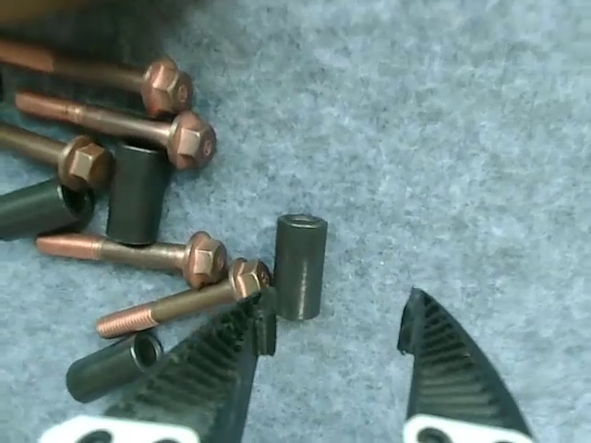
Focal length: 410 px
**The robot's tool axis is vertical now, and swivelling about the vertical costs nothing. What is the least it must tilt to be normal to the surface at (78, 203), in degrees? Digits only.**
90

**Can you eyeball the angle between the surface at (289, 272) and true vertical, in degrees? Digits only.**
80

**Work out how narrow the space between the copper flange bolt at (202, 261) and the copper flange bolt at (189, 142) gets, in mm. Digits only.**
22

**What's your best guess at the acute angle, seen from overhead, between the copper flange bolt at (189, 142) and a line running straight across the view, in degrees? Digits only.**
7

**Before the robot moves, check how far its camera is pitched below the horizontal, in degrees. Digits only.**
75

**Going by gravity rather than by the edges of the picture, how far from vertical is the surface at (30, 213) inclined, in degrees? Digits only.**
85

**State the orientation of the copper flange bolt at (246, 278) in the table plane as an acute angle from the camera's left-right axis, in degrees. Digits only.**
26

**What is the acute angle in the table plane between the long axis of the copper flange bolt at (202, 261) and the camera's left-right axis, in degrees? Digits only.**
4

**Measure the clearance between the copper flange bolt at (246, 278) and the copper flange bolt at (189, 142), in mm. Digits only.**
35

